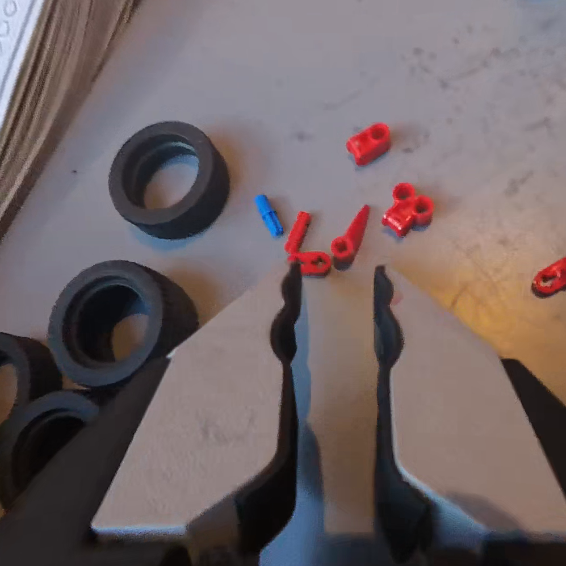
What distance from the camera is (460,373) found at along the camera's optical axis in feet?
0.279

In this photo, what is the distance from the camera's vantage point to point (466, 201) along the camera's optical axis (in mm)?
150

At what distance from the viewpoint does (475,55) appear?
0.541 ft

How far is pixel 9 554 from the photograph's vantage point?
0.064 meters

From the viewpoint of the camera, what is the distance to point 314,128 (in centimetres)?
17.8

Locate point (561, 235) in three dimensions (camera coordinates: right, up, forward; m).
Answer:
(0.091, 0.015, 0.137)

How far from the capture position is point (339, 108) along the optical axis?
17.7 centimetres

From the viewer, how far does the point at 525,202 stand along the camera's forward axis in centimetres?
14.4

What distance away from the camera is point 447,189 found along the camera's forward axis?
0.504 feet

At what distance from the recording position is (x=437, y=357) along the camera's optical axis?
9.0cm
